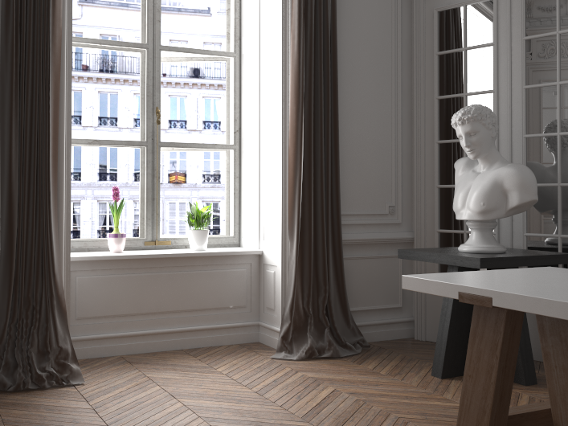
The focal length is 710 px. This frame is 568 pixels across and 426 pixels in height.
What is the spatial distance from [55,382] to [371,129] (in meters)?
2.89

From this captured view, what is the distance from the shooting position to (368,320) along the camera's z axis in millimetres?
5439

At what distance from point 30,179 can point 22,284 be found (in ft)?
2.03

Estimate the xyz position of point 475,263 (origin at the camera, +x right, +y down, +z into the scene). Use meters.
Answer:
(1.08, 0.28, 4.07)

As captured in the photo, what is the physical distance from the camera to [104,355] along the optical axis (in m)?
4.83

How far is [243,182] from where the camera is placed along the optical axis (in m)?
5.61

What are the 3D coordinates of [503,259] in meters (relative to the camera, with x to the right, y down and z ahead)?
(1.25, 0.26, 4.12)

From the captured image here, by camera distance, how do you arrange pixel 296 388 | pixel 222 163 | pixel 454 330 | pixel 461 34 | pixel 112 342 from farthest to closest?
pixel 222 163
pixel 461 34
pixel 112 342
pixel 454 330
pixel 296 388

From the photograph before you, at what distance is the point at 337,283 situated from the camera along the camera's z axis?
203 inches

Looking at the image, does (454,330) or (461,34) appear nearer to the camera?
(454,330)

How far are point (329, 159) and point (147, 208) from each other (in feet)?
4.62

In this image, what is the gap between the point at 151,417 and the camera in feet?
11.6

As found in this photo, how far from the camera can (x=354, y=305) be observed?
5.37 meters

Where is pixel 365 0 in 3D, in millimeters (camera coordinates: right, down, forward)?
(619, -1621, 5372)

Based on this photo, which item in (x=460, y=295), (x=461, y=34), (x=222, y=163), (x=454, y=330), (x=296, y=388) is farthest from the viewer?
(x=222, y=163)

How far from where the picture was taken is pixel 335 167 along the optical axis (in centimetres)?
512

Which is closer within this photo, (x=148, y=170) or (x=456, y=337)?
(x=456, y=337)

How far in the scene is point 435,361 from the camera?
4.41m

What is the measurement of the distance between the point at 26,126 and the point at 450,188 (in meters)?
3.01

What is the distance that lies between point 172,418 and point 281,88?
249 centimetres

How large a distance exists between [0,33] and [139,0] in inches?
166

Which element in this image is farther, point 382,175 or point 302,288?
point 382,175

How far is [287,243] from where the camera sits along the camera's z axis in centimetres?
507
